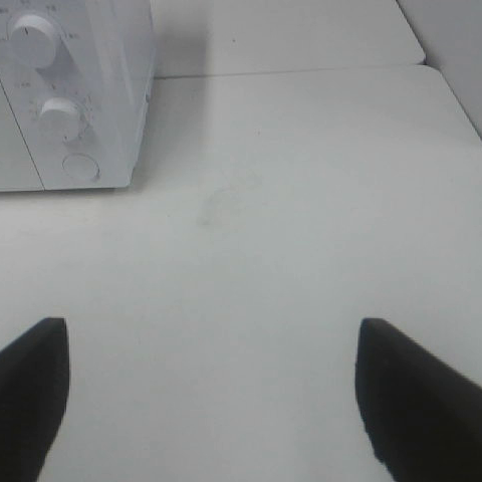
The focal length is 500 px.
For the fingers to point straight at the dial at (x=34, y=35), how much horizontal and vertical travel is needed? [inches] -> 5.3 inches left and 2.6 inches up
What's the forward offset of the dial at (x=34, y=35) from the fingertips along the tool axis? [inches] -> 12.8 inches
